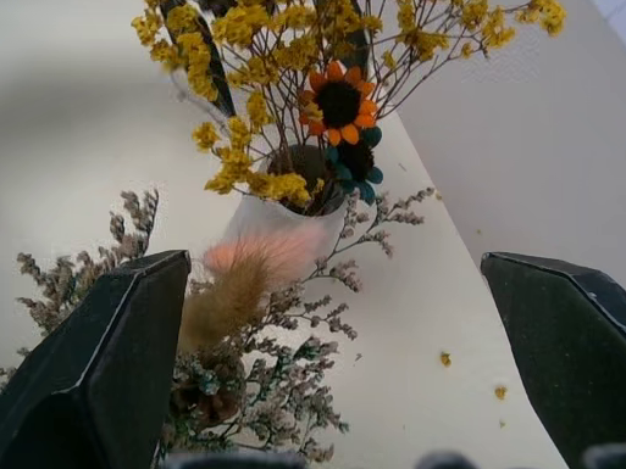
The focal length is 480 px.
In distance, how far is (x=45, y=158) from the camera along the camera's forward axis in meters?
0.376

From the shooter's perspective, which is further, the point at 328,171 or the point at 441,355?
the point at 441,355

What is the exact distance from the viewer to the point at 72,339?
0.213 feet

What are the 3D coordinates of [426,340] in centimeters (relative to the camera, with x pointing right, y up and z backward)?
(9.6, -9.0, -41.6)

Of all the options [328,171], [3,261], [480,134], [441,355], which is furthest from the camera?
[480,134]

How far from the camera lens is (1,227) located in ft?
1.134

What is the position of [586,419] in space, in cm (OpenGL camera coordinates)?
(4.2, -2.8, -7.5)

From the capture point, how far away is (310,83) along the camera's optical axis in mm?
219

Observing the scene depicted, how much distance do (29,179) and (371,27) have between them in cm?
29.6

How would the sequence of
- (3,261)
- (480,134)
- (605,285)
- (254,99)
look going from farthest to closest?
(480,134) > (3,261) > (254,99) > (605,285)

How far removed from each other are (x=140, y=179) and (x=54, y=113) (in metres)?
0.094

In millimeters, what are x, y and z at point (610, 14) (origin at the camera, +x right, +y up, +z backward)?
(376, 279, -605)

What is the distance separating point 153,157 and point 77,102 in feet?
0.270

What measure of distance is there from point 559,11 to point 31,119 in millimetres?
384

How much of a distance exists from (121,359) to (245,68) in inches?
6.21

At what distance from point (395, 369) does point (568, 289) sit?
33.7 cm

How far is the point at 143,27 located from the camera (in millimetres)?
190

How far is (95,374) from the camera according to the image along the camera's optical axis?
0.197 feet

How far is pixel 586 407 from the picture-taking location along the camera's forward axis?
0.075 metres

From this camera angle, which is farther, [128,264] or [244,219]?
[244,219]

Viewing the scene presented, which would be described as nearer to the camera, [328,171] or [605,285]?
[605,285]

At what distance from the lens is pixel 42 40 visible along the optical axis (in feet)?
1.368

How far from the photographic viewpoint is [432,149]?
1.654ft
